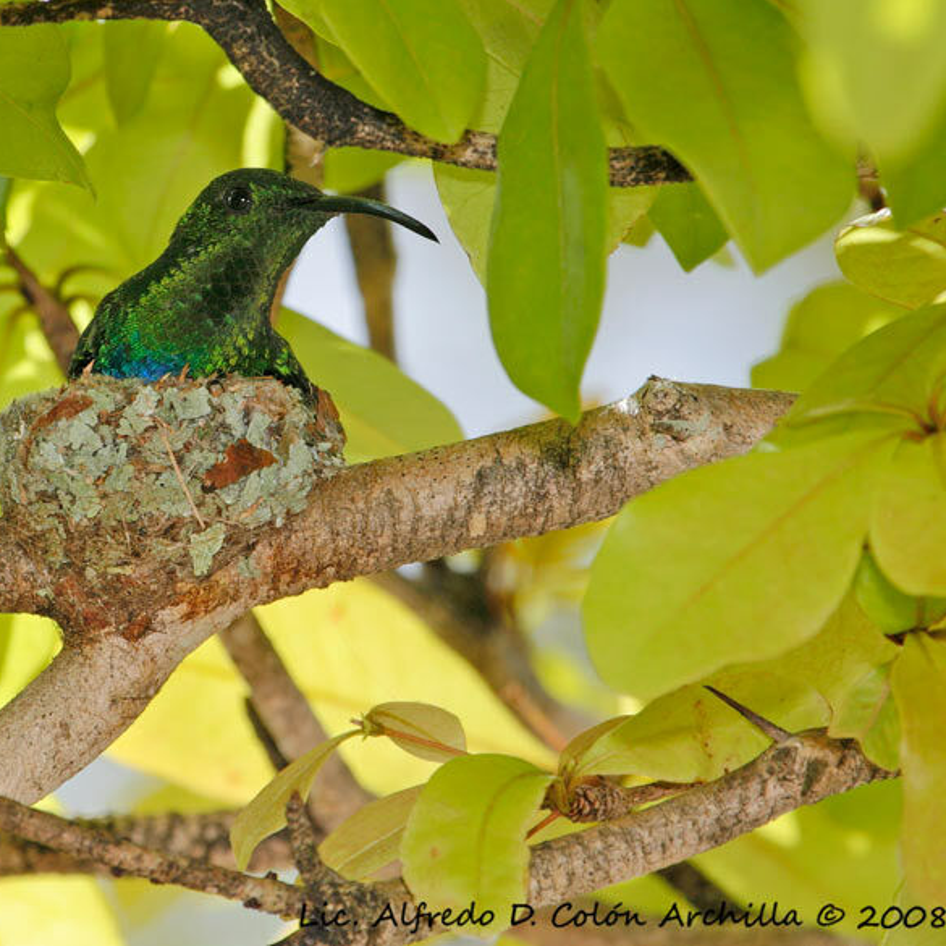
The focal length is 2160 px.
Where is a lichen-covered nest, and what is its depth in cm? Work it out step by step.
Location: (159, 466)
Edge pixels: (0, 479), (340, 450)
Span in pixels = √((340 − 0)² + (479 − 450)²) = 341 px
Real span ≈ 5.9 cm
Distance from the camera = focal length × real span ÷ span in pixels = 2160 × 5.9 ÷ 341 = 37.4 cm
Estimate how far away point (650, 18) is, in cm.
27.6
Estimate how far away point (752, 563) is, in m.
0.265
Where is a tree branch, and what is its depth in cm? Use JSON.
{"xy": [330, 524], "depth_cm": 35.2}
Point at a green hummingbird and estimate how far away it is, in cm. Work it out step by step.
Location: (219, 285)
Edge pixels: (70, 375), (361, 198)
Span in pixels = √((361 − 70)² + (375 − 198)²) = 341 px
Real span ≈ 6.9 cm
Distance from the camera = focal length × real span ÷ span in pixels = 2160 × 6.9 ÷ 341 = 43.7 cm
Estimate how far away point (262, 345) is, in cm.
43.8
